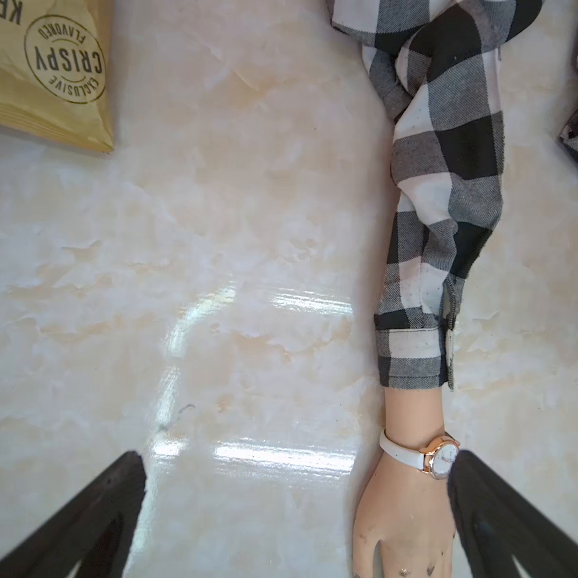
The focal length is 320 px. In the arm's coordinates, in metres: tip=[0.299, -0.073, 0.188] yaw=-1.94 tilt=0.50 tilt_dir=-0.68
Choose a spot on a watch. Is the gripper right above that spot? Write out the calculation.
Watch: at (439, 458)
Where the gripper would land: (268, 351)
Offset right in the image ≈ 0.126 m
Offset up in the image ≈ -0.073 m
Image right, in the arm's axes = (cos(yaw), sin(yaw)) = (cos(-1.94), sin(-1.94)) = (-0.361, -0.933)
Image up, in the arm's axes = (-sin(yaw), cos(yaw)) = (0.933, -0.361)
Move = offset right × image right + offset up × image up = 0.126 × (-0.361, -0.933) + (-0.073) × (0.933, -0.361) = (-0.114, -0.091) m
Goal = tip + move = (0.299, -0.073) + (-0.114, -0.091) = (0.185, -0.164) m
Length of the move = √((-0.114)² + (-0.091)²) = 0.146 m
Lined up (within 0.02 m)? 0.146 ≥ 0.02, so no
